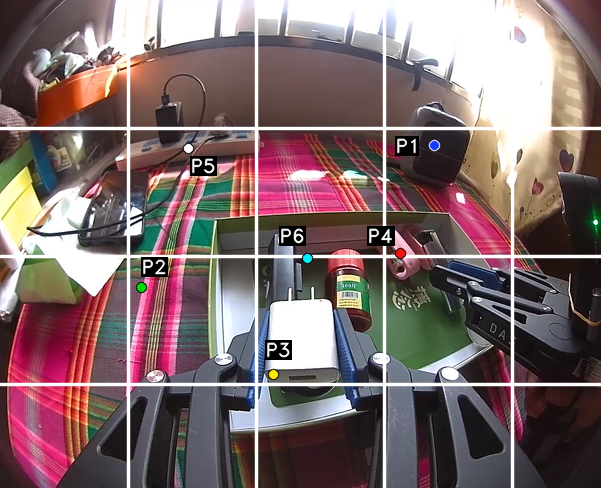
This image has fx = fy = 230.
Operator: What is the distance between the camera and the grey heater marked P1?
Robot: 11.7 inches.
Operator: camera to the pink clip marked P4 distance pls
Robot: 7.2 inches.
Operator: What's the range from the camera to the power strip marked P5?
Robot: 12.0 inches.
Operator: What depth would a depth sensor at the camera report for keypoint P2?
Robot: 6.2 inches.
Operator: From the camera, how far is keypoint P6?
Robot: 7.8 inches.
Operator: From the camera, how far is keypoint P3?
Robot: 3.6 inches.
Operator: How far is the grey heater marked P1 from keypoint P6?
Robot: 11.6 inches.
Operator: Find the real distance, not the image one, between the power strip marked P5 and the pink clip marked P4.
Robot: 13.0 inches.
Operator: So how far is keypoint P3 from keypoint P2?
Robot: 5.5 inches.
